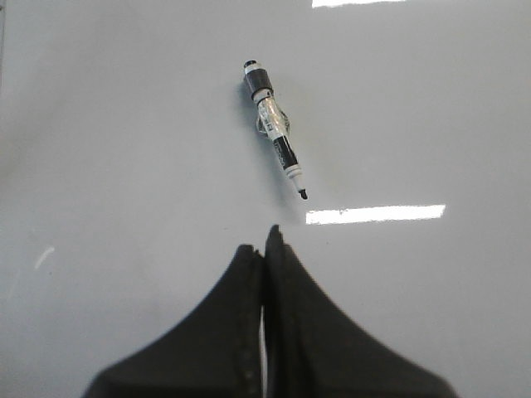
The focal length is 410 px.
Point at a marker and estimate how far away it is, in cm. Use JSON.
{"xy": [271, 122], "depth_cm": 36.2}
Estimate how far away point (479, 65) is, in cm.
39.1
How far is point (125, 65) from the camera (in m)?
0.403
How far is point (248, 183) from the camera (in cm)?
37.8
